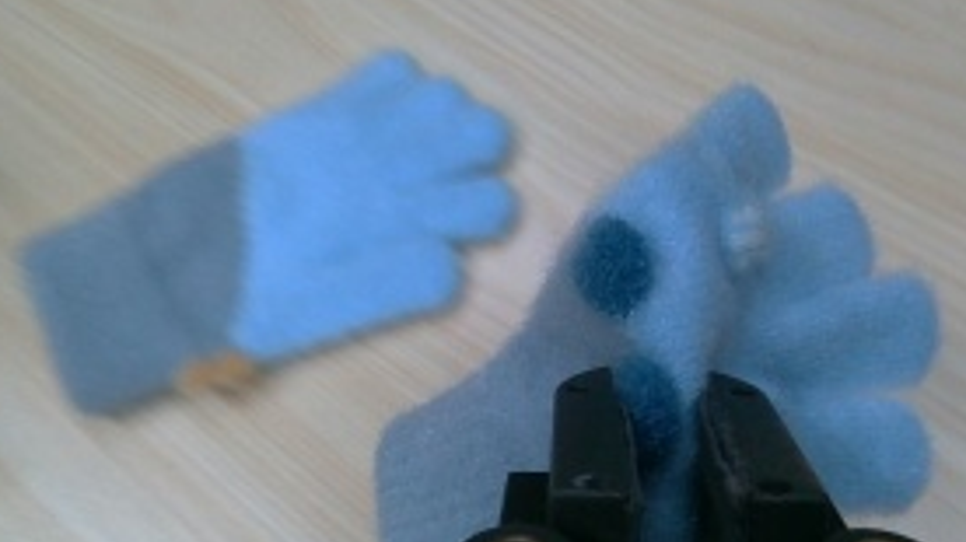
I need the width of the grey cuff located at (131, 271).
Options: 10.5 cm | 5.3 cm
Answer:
5.3 cm
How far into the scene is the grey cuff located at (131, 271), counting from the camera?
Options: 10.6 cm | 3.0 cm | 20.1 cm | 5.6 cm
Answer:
20.1 cm
